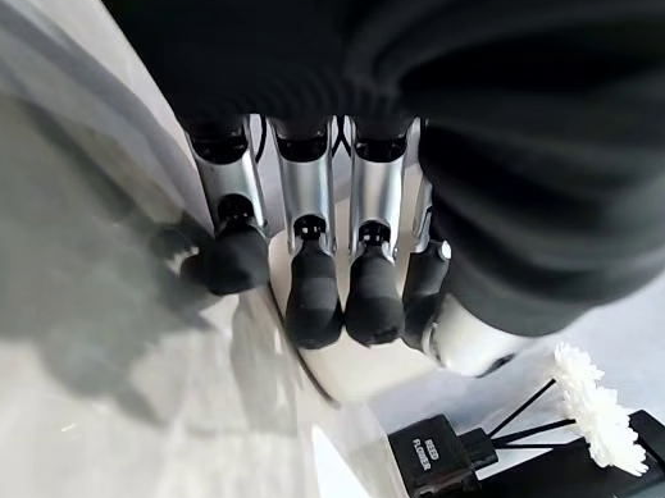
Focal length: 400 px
(1) Where along the depth axis is the surface at (95,86), counting from the camera (millimetres)?
Solution: 85 mm
(2) Roughly how far is the surface at (90,112) from the surface at (538,266) in the actual scene (millimetres)?
Solution: 83 mm
(3) Which sits in front relative to the camera, the surface at (214,173) or the surface at (90,112)?
Solution: the surface at (90,112)
(4) Along the viewing direction, how far away is the surface at (283,87) (millimetres)?
Solution: 66 mm
(5) How much distance separates the camera from the surface at (538,266) (millimetres)?
Solution: 61 mm
(6) Which sits closer to the camera, the surface at (409,350) or the surface at (54,325), in this frame?
Solution: the surface at (54,325)
(7) Determine the distance from the surface at (283,87) to the surface at (54,325). I need it in millimetres.
Solution: 46 mm
(8) Measure the surface at (214,173) to the surface at (409,350), straight line. I need it in millimetres.
Solution: 95 mm
